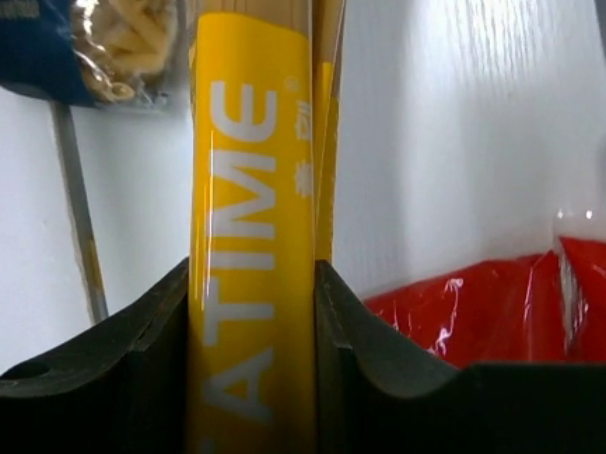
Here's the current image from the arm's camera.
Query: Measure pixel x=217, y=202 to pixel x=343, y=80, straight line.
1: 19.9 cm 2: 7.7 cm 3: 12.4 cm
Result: 1
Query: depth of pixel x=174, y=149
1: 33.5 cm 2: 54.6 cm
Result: 1
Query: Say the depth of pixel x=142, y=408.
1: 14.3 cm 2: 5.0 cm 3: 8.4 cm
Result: 3
